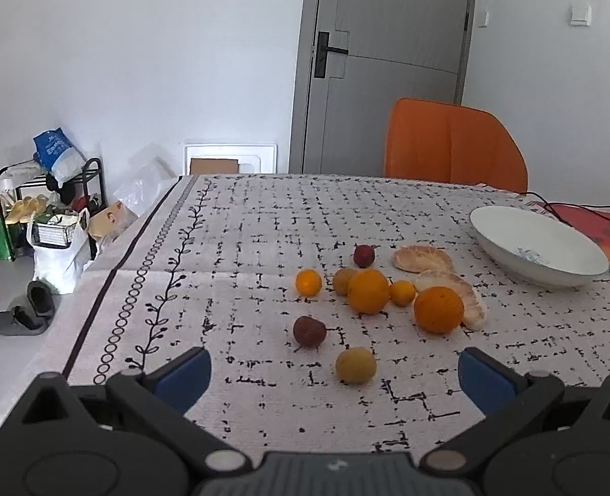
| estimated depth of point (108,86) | 1.64 metres. |
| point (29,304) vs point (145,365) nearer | Point (145,365). |
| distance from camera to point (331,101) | 1.80 metres. |
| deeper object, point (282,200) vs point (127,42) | Point (127,42). |
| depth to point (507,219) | 0.50 metres. |
